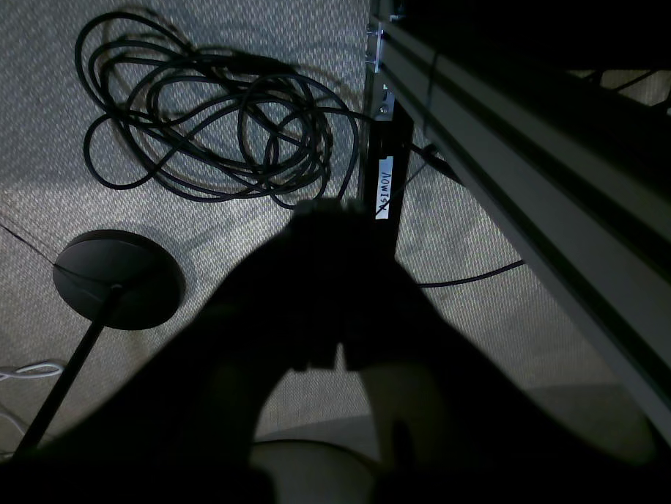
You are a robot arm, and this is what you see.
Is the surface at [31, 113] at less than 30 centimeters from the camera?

no

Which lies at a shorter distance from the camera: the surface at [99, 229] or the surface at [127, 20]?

The surface at [127, 20] is closer.

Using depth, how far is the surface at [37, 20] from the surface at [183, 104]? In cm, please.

Close to 21.6 centimeters.

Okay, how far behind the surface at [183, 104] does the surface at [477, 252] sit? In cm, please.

Around 15.8 centimeters deeper.

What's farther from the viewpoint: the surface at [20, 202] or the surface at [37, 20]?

The surface at [20, 202] is further.

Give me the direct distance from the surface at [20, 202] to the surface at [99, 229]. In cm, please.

approx 13.6 centimeters

